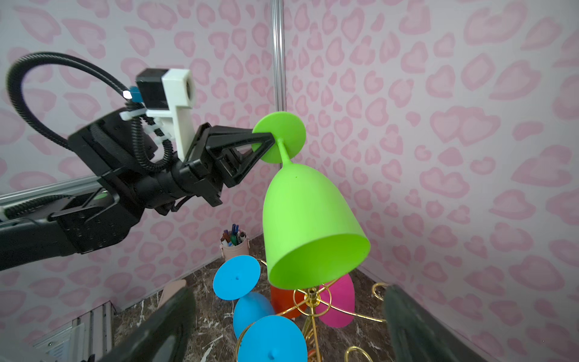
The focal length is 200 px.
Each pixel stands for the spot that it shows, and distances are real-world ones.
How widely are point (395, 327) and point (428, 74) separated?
1.822ft

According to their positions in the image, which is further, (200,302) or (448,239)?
(200,302)

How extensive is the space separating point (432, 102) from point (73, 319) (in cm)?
115.1

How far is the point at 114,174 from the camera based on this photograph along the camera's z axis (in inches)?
9.84

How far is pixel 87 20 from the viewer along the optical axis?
47.2cm

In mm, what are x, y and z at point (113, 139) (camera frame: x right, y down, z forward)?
(-199, -45, 231)

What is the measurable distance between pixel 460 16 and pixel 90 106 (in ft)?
2.829

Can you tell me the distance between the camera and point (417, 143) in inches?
20.48

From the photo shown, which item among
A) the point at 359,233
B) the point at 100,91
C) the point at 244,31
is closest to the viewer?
the point at 359,233

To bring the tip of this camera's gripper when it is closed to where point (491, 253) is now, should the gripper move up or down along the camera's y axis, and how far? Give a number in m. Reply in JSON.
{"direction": "down", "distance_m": 0.102}

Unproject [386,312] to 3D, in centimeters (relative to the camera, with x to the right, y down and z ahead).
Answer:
(4.5, 5.6, 9.2)

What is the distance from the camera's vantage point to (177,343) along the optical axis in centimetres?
8.1

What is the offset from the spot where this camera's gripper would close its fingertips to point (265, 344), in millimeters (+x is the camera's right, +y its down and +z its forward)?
(-25, 123, 137)

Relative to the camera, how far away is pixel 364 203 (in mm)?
687

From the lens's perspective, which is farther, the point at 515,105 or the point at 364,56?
the point at 364,56

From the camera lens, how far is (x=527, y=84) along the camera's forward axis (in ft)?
1.188

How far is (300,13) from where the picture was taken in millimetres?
674

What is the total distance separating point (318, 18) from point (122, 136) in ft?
2.140

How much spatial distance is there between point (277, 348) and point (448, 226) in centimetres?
51.3

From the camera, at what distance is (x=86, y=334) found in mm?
576

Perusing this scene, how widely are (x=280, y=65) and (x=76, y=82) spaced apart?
0.596 metres

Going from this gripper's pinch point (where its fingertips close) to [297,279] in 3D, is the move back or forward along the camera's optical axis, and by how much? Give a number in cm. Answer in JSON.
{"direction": "forward", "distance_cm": 8.4}

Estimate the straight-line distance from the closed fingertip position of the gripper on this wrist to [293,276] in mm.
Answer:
87

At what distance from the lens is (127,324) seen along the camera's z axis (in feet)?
1.954

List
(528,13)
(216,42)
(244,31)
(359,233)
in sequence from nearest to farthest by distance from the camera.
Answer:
(359,233) < (528,13) < (216,42) < (244,31)

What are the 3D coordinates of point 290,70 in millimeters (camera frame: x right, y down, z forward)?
(11, -399, 776)

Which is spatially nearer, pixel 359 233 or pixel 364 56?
pixel 359 233
